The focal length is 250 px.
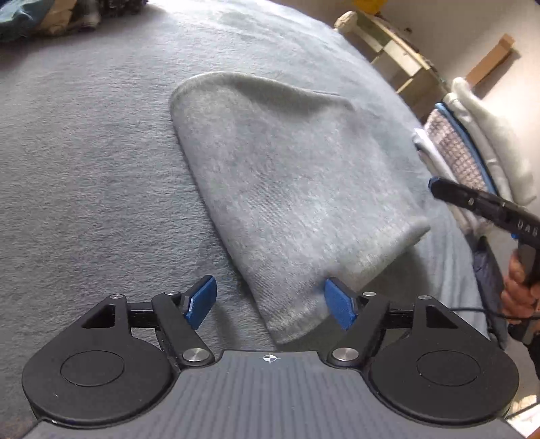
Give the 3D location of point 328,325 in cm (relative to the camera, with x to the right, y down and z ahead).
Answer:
(4.8, 8.4, 19.8)

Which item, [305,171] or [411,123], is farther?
[411,123]

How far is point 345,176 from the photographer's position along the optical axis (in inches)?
8.92

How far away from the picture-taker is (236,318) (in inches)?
6.53

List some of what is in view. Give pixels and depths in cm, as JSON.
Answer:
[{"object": "folded light grey garment", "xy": [287, 189], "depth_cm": 18.9}, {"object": "grey bed blanket", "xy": [84, 169], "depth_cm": 15.3}]

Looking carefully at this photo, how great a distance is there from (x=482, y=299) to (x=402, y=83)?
51.25 inches

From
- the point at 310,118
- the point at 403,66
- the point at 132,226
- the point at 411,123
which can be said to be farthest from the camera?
the point at 403,66

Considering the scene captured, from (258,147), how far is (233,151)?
0.02 m

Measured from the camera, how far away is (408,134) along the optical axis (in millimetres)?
535

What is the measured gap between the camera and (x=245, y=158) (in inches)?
7.16

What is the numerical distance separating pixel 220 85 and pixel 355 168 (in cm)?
14.8

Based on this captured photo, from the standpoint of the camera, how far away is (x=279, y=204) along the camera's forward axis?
0.592 feet

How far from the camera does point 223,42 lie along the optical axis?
33.4 cm

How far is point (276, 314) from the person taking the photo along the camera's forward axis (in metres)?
0.16

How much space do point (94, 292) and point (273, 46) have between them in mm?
492

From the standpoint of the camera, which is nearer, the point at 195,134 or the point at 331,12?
the point at 195,134

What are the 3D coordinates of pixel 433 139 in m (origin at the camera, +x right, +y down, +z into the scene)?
(0.375, -0.195, 0.480)

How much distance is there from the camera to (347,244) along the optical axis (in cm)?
18.3
